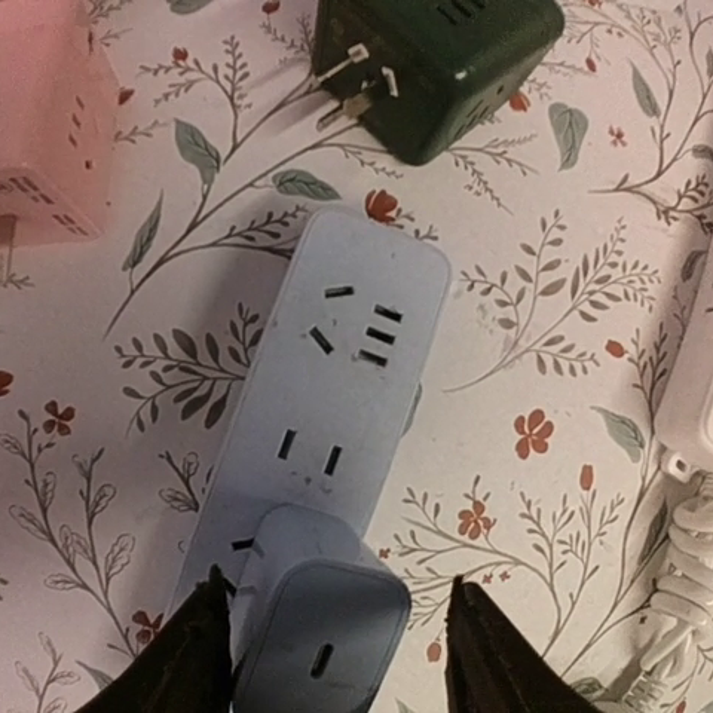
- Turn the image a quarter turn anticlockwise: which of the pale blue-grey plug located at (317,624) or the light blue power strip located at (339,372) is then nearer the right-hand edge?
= the pale blue-grey plug
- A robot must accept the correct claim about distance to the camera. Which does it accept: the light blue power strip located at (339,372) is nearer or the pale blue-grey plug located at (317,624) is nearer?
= the pale blue-grey plug is nearer
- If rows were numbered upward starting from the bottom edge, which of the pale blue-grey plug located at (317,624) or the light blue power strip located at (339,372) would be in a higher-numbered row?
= the light blue power strip
